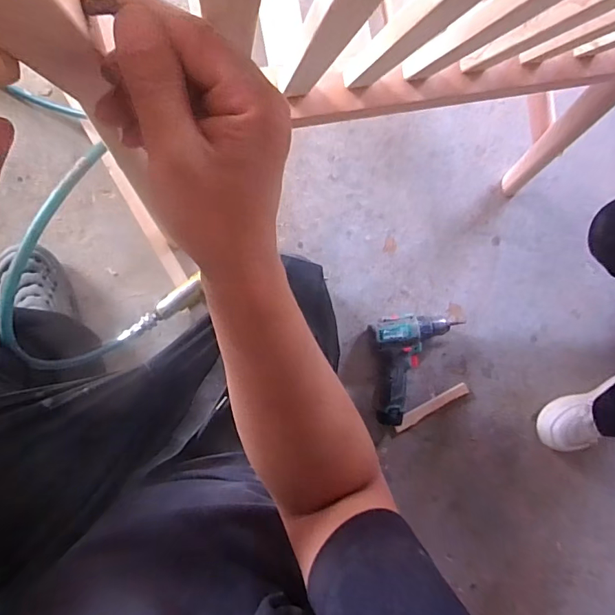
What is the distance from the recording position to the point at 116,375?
462 mm

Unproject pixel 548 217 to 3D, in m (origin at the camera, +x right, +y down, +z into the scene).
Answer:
(0.502, -0.188, 0.898)

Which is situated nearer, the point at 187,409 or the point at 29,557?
the point at 29,557

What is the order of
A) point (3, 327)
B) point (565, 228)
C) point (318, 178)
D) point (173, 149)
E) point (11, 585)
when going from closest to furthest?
point (173, 149) < point (11, 585) < point (3, 327) < point (318, 178) < point (565, 228)

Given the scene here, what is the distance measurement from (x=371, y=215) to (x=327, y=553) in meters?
0.669

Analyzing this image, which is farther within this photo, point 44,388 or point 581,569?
point 581,569

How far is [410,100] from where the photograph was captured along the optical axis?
467mm

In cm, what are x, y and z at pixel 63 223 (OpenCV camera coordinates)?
(-43.9, -15.0, 77.5)

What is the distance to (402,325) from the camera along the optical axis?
0.817 meters

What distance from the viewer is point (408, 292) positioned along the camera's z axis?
2.839 ft

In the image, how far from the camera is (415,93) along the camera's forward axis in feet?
1.528

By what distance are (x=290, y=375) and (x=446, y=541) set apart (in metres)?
0.785

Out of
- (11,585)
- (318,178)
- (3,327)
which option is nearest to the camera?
(11,585)

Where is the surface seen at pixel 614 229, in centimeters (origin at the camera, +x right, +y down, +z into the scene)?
(52.3, -13.3, 73.4)

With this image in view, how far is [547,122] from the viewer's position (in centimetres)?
74.3

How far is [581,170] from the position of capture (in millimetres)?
911

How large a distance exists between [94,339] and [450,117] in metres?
0.792

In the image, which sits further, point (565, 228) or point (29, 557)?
point (565, 228)

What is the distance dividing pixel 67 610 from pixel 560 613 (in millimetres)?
997

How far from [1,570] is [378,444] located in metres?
0.644

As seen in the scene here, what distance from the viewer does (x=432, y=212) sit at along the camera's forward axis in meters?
0.862

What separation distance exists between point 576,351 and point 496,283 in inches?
8.92

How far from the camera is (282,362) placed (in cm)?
27.6
